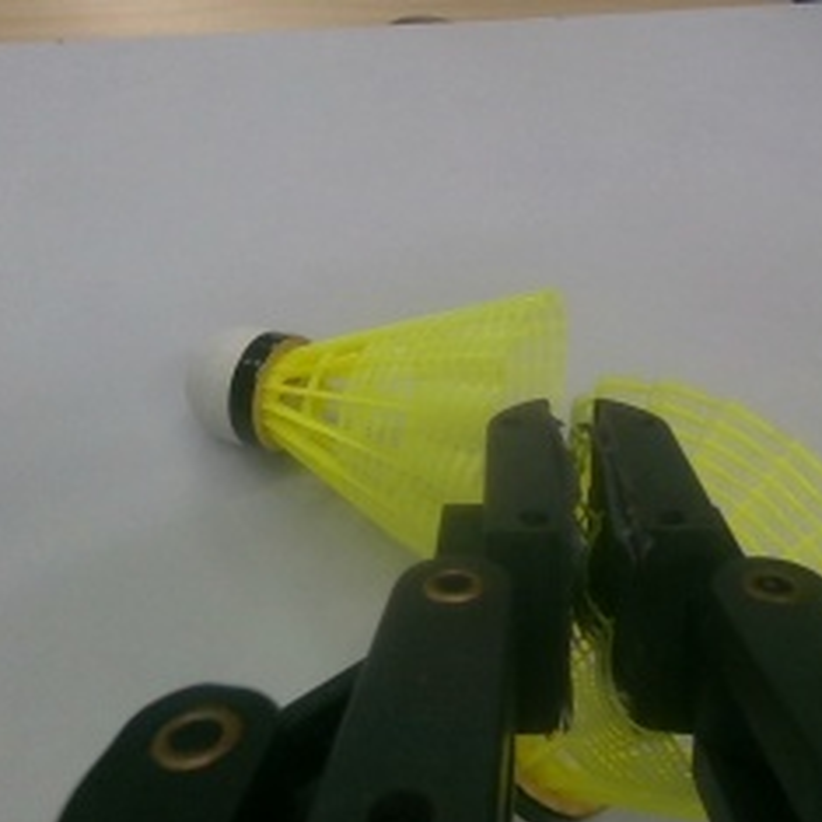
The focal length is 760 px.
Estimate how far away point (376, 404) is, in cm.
15.1
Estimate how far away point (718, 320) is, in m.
0.239
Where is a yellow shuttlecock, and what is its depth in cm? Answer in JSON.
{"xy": [376, 400], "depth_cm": 15.1}
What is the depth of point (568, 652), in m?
0.083
